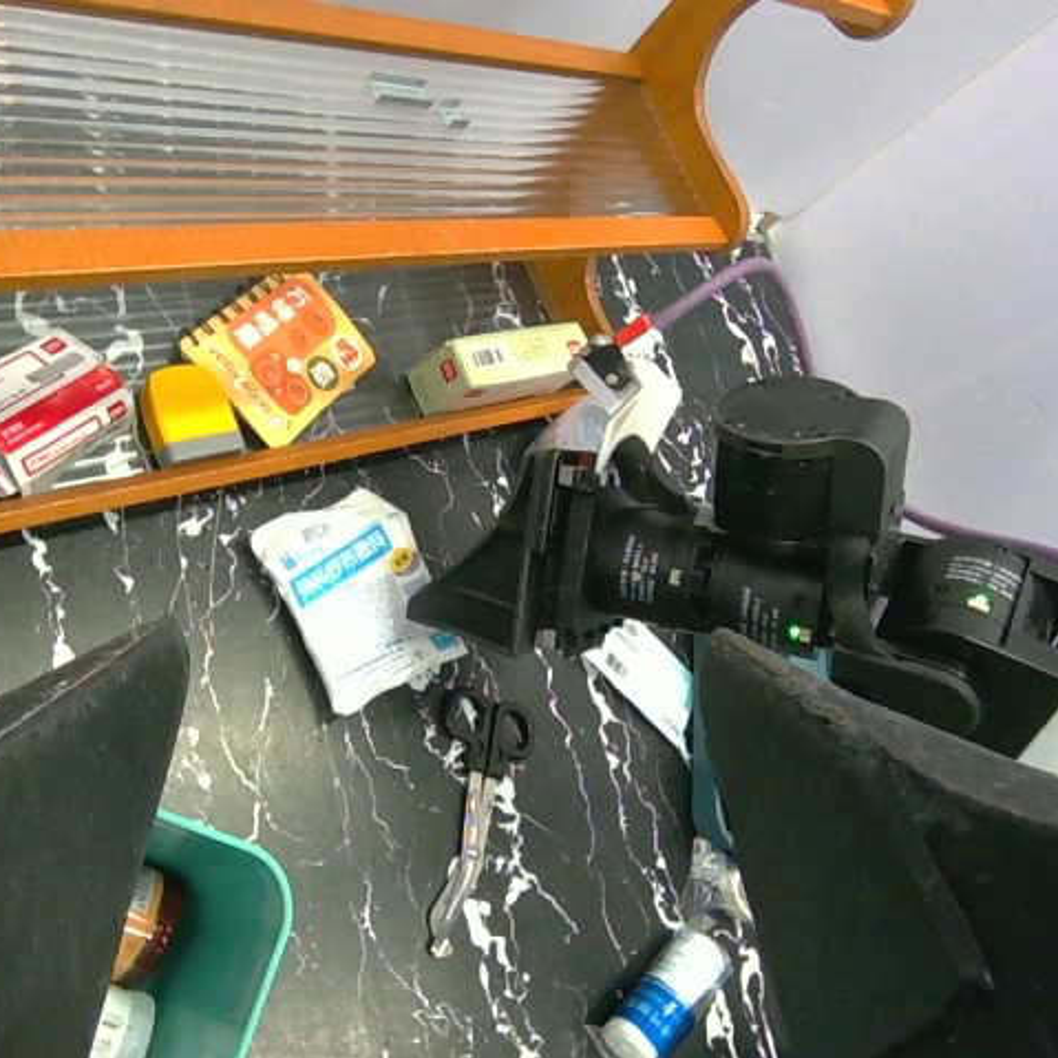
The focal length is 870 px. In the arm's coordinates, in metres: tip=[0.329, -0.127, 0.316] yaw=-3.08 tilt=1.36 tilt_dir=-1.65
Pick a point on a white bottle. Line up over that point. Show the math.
White bottle: pixel (127, 1014)
Where the gripper would land: (80, 830)
Gap right in the image ≈ 0.021 m
Gap up in the image ≈ -0.070 m
Image right, in the arm's axes = (cos(yaw), sin(yaw)) = (cos(-3.08), sin(-3.08)) = (-0.998, -0.062)
Image up, in the arm's axes = (-sin(yaw), cos(yaw)) = (0.062, -0.998)
Move = gap right × image right + gap up × image up = 0.021 × (-0.998, -0.062) + (-0.070) × (0.062, -0.998) = (-0.025, 0.069) m
Target = tip + move = (0.329, -0.127) + (-0.025, 0.069) = (0.304, -0.058) m
Distance to move = √((-0.025)² + 0.069²) = 0.073 m
Lined up already (within 0.02 m)? 0.073 ≥ 0.02, so no
